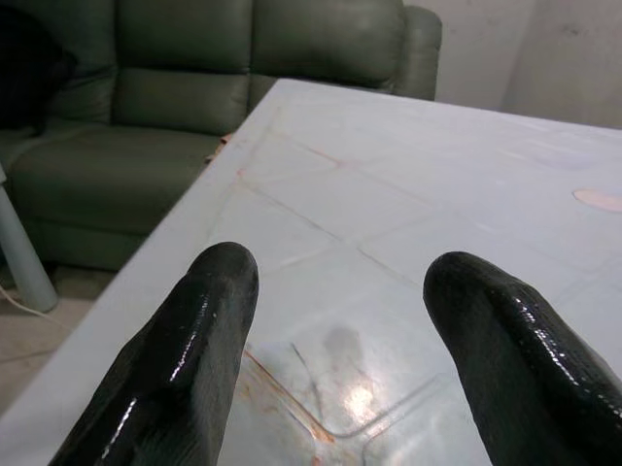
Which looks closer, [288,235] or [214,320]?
[214,320]

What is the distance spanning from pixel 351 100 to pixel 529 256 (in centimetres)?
50.2

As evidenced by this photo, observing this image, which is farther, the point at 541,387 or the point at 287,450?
the point at 287,450

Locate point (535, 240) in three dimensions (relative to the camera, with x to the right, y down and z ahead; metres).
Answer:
(0.178, 0.008, 0.322)

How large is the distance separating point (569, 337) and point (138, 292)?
0.658 feet

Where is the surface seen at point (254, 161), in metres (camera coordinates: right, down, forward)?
(-0.061, -0.069, 0.399)

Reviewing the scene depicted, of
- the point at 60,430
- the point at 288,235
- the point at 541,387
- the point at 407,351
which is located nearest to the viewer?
the point at 541,387

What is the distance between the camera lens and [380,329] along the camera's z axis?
8.33 inches

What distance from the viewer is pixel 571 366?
0.197 ft

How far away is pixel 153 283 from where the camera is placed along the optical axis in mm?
220

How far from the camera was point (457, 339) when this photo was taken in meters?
0.090

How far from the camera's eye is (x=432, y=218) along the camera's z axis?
334 millimetres

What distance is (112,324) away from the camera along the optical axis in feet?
0.621

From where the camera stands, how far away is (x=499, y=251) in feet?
0.980

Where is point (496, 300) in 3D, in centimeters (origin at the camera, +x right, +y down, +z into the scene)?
(3.4, 1.3, 7.4)

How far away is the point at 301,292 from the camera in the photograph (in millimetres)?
230

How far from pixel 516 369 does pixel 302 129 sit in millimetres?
480

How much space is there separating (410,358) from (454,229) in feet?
0.512

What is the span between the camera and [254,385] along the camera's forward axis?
171 mm

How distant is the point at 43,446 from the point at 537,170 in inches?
20.92

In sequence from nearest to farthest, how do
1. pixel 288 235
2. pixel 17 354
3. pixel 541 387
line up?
pixel 541 387
pixel 288 235
pixel 17 354

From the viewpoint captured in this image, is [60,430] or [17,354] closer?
[60,430]

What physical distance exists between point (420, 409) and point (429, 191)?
9.88 inches
